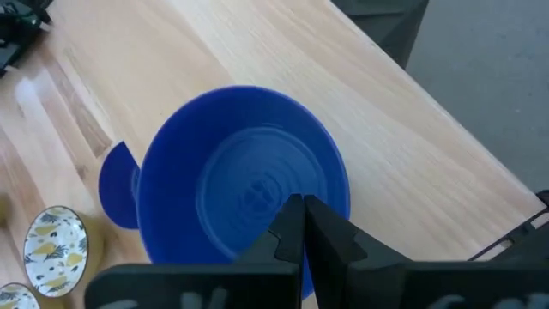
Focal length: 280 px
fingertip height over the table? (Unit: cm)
7.9
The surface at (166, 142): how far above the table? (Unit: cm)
6.8
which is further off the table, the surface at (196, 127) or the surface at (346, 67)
surface at (196, 127)
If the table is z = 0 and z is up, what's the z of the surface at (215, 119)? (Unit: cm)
5.6
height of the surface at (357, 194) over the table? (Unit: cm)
0.0
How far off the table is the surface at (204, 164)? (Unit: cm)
4.7
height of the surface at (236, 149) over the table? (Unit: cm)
4.3
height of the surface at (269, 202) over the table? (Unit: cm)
3.6
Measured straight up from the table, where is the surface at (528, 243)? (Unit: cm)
3.2
